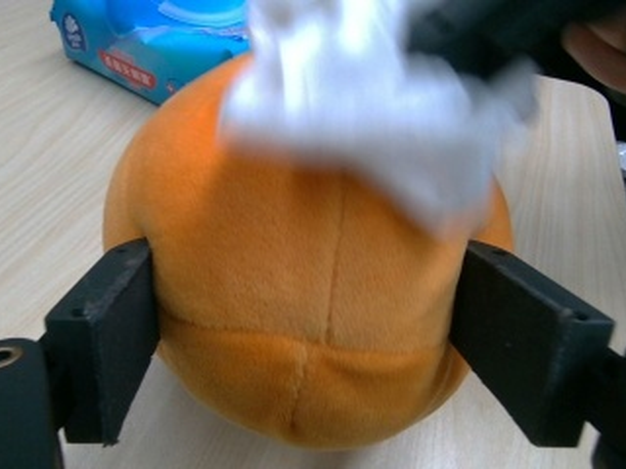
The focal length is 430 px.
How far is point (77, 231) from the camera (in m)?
0.224
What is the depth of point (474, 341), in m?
0.086
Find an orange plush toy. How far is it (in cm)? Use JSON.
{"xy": [304, 278], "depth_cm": 7.5}
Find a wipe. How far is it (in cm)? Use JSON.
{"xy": [370, 110], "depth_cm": 7.0}
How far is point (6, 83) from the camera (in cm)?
32.3
